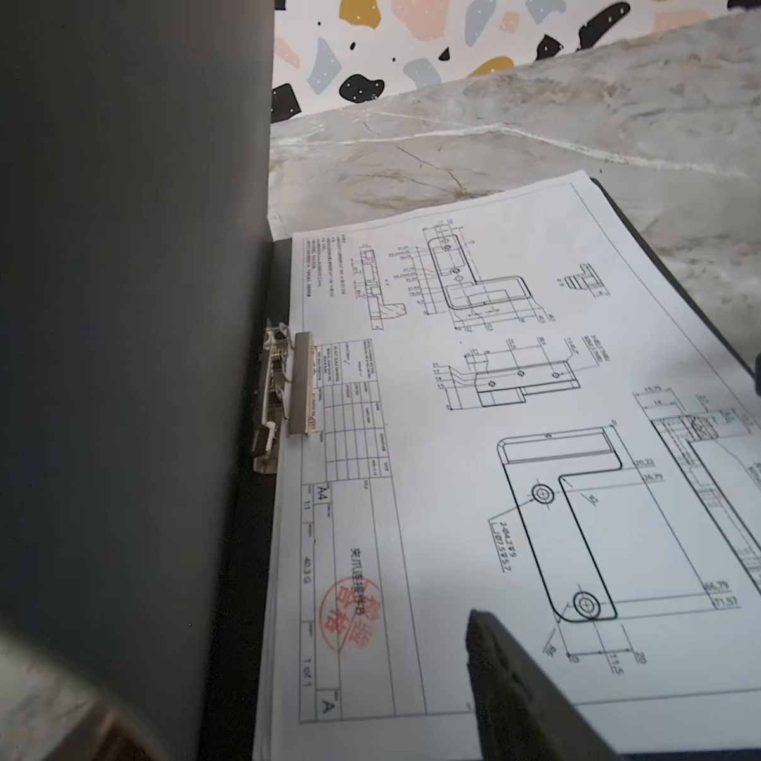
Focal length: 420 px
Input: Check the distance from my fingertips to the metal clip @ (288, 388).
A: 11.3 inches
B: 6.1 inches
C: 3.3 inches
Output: B
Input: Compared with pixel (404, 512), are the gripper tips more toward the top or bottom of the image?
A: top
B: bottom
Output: B
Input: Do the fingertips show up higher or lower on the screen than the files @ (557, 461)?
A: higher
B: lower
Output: B
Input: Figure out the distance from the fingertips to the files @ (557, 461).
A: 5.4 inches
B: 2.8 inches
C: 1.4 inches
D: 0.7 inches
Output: A
